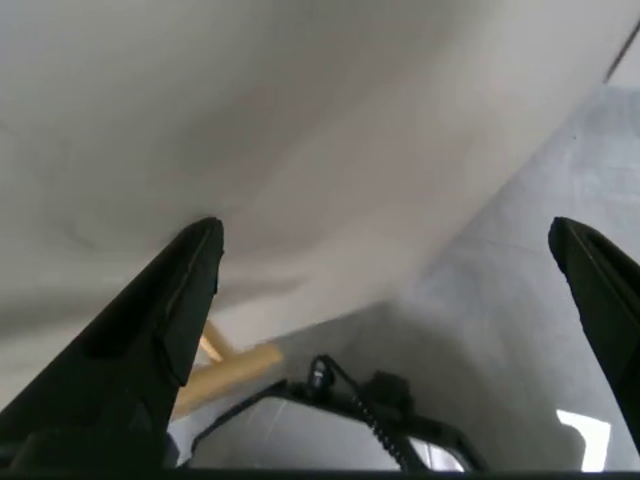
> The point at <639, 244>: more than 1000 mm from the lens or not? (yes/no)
no
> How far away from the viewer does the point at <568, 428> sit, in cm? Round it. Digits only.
64
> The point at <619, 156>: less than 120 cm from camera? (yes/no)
yes
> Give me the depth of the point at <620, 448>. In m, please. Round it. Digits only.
0.62
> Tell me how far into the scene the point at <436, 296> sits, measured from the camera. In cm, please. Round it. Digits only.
71
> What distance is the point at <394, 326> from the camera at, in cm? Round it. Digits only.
74
